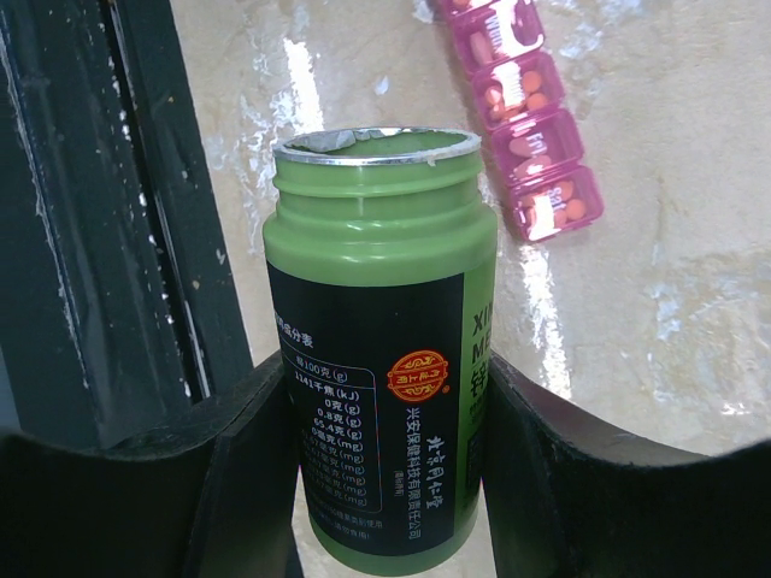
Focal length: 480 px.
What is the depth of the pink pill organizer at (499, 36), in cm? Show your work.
Physical span ≈ 3.9 cm
Edges: (484, 122), (564, 96)
Apparent span = √((564 − 484)² + (122 − 96)²) = 84 px
Depth = focal length × physical span ÷ apparent span = 480 × 3.9 ÷ 84 = 22.3 cm
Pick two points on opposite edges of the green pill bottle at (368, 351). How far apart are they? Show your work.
Physical span ≈ 4.4 cm
Edges: (282, 351), (488, 351)
Apparent span = 488 − 282 = 206 px
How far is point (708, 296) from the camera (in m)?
0.24
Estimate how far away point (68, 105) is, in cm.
27.3
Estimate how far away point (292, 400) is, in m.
0.11
